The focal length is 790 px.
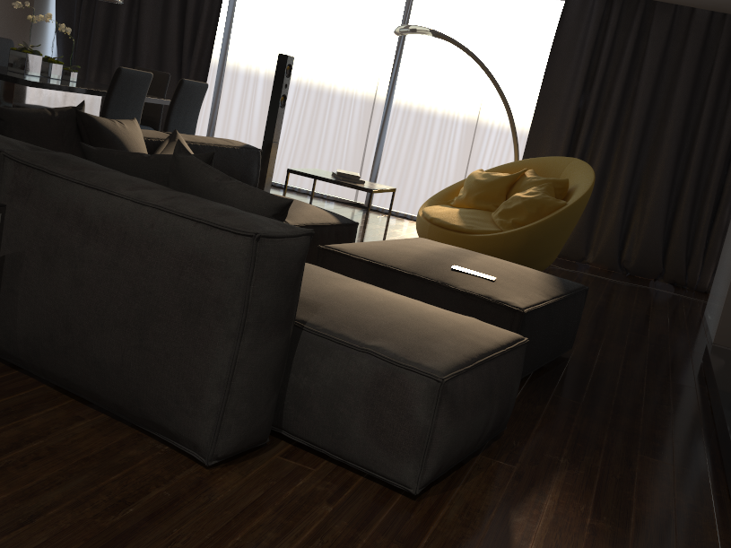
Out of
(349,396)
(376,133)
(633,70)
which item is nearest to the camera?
(349,396)

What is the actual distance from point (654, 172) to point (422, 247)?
417 centimetres

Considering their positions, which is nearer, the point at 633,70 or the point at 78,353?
the point at 78,353

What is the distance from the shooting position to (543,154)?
7.43 meters

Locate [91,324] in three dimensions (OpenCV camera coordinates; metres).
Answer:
(-0.78, 0.14, 2.34)

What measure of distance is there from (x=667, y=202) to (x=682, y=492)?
5.05m

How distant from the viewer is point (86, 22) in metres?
8.66

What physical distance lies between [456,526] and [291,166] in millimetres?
6639

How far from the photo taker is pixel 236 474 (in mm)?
2233

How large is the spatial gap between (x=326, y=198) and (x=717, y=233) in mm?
3918

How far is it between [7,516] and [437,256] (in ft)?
7.56

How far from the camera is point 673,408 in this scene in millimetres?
3596

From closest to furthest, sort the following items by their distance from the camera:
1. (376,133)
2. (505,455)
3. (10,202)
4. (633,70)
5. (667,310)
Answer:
(10,202)
(505,455)
(667,310)
(633,70)
(376,133)

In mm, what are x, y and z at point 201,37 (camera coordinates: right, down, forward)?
(-1708, -2479, 8340)

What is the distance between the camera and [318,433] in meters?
2.38

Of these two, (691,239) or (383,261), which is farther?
(691,239)

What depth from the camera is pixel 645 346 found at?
471cm

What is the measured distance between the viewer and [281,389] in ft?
7.95

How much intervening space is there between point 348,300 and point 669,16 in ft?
18.5

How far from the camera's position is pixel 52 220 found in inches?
95.7

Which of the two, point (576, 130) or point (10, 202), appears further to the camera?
point (576, 130)

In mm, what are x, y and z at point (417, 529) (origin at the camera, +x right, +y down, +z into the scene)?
(139, 680, 2116)

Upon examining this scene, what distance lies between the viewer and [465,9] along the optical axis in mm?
7797
